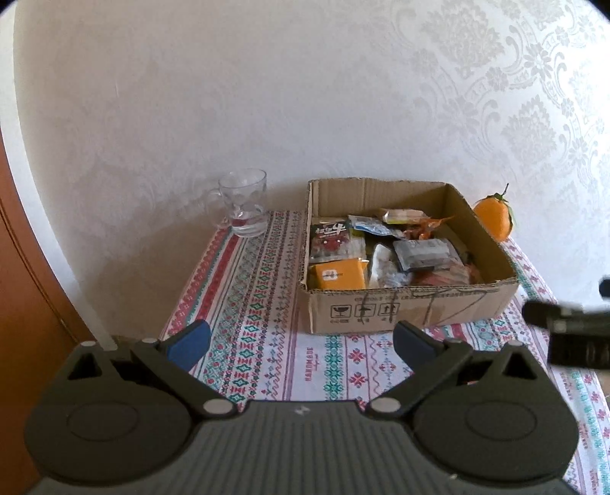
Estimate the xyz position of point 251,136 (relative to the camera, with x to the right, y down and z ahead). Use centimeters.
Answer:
(-8.4, -20.0, 44.4)

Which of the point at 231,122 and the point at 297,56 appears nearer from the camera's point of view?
the point at 297,56

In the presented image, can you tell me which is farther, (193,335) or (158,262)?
(158,262)

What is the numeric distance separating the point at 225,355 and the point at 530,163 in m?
0.63

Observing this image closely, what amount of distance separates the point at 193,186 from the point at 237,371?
1.208ft

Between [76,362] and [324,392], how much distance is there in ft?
0.75

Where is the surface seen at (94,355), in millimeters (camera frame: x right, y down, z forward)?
(-69, 33, 72)

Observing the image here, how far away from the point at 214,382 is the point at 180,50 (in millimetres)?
493

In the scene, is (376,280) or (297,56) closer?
(376,280)

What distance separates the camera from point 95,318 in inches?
29.97

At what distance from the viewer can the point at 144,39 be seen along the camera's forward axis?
32.9 cm

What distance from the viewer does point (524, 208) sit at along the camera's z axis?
0.47 m

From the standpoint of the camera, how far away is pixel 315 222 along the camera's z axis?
47.5 centimetres

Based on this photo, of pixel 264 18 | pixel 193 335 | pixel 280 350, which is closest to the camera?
pixel 193 335

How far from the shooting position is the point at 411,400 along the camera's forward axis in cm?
6.1

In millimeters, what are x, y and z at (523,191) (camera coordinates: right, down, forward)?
(464, -134, 451)

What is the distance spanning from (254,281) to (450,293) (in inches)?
9.72

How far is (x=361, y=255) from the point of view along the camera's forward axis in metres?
0.37

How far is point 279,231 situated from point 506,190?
0.44 metres

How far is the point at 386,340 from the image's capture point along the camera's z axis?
0.967 feet

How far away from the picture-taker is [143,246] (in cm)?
59.3

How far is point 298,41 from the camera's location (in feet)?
1.13

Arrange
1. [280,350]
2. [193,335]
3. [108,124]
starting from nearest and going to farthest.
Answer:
[193,335], [280,350], [108,124]
